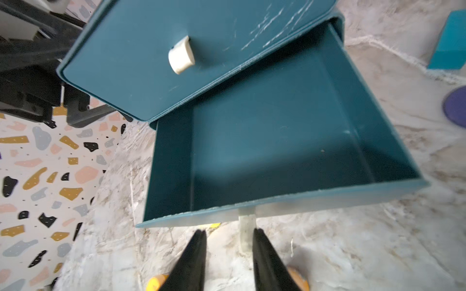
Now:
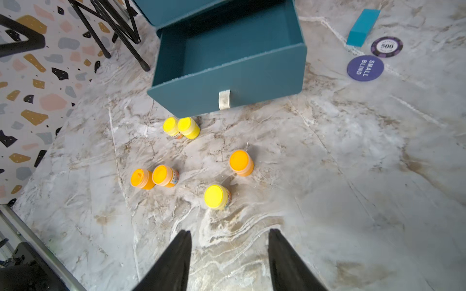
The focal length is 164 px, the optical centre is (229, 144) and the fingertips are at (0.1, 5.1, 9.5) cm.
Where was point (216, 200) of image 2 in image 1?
out of view
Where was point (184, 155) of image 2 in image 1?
[207, 251]
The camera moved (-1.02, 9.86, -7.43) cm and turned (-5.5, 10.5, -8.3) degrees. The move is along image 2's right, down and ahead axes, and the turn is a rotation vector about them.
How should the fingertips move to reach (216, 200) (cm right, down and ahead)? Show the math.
Same point in image 1: out of view, so can't triangulate
Depth ≈ 23.7 cm
Right of the camera ≈ -1.9 cm
Down from the camera ≈ 7.6 cm
From the fingertips = (right, down, depth) - fingertips = (-1.9, 7.6, 23.7) - (0.1, 5.1, 9.5) = (-2.0, 2.5, 14.2) cm
Between the fingers? no
